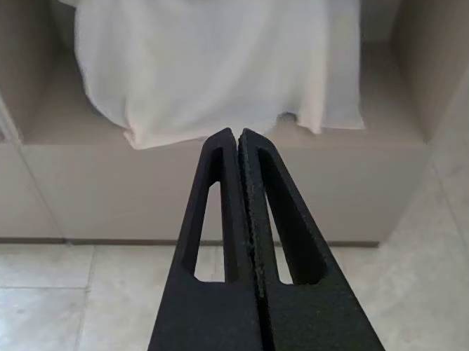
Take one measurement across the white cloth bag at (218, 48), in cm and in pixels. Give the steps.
True size ≈ 53.7 cm
Edges: (76, 54), (360, 44)
Apparent size = √((360 − 76)² + (54 − 44)²) = 284 px
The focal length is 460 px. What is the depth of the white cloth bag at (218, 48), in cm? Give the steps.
Depth = focal length × true size ÷ apparent size = 460 × 53.7 ÷ 284 = 87.0 cm
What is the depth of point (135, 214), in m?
1.12
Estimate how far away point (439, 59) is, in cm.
85.6
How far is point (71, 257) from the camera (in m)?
1.22
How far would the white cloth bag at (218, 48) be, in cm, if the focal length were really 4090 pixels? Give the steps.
Depth = focal length × true size ÷ apparent size = 4090 × 53.7 ÷ 284 = 773.4 cm
